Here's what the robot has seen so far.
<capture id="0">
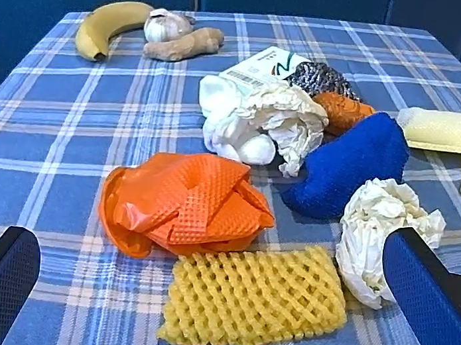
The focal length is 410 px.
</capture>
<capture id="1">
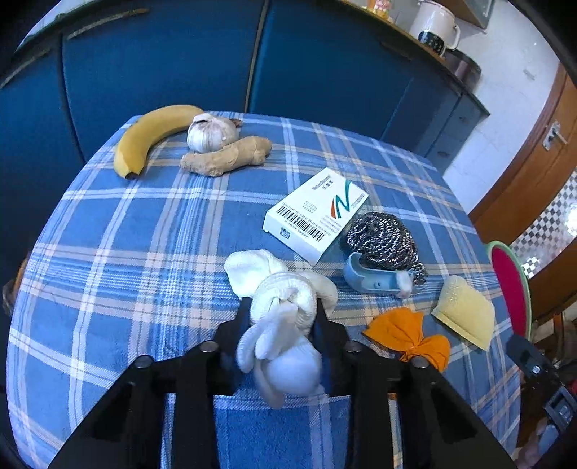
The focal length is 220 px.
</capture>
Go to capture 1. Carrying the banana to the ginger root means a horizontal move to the right in the frame.
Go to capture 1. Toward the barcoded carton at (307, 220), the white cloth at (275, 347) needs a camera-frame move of 2.0 cm to the right, 5.8 cm up and 7.7 cm forward.
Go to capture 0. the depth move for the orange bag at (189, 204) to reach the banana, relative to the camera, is farther
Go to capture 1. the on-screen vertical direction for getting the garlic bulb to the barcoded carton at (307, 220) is down
